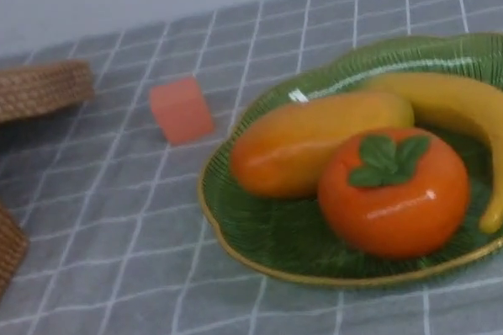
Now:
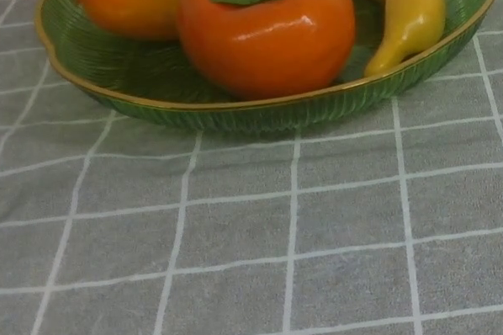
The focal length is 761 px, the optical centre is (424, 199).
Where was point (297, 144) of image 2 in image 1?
[425, 295]
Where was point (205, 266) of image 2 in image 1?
out of view
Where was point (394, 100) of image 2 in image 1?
out of view
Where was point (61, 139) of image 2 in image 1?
[226, 296]
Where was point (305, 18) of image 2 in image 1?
[429, 192]
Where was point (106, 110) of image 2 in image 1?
[259, 266]
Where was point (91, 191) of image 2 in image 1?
out of view
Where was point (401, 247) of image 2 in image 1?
out of view
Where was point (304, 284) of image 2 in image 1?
out of view
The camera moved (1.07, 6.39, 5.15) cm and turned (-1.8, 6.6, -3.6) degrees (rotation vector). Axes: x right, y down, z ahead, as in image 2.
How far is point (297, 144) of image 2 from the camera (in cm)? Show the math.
Same point in image 1: (425, 295)
Lens distortion: small
With the camera's turn undone = (425, 295) rotated by (1.8, -6.6, 3.6) degrees = (332, 268)
Parallax in y = 268 - 144 = 124 px
Pixels from centre = 268 - 199 = 69 px
Depth = (focal length * move down - pixels from centre * move ahead) / parallax = (761 * 6.39 - 69 * 5.15) / 124 = (4862.79 - 355.35) / 124 = 4507.44 / 124 = 36.4 cm
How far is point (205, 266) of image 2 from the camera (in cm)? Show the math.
Same point in image 1: out of view, so can't triangulate
Depth by eye: about 30.6 cm
